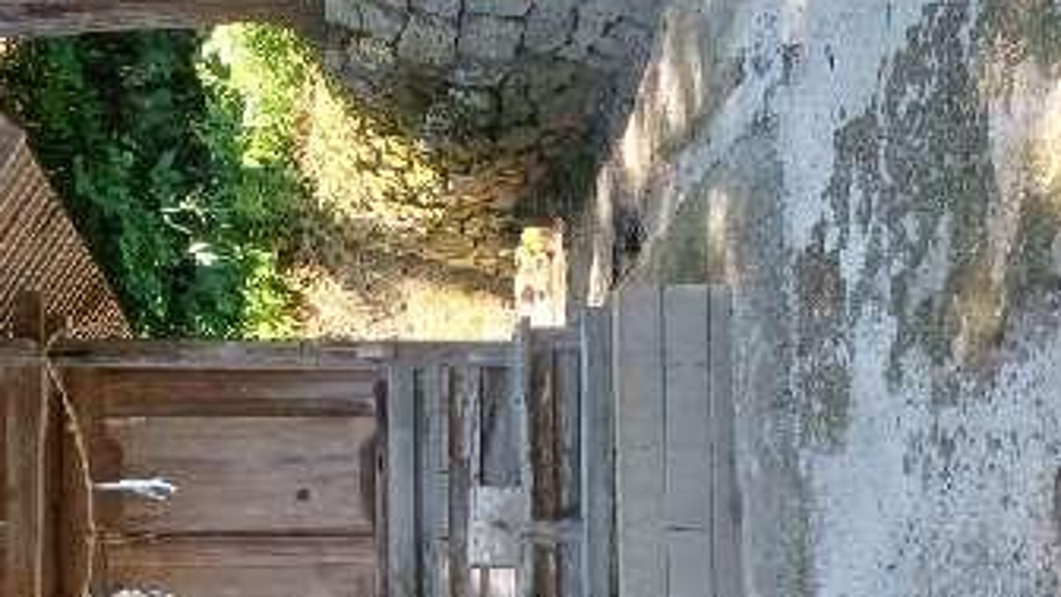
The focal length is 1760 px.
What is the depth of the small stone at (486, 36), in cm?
580.1
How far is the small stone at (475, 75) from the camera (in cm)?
602.3
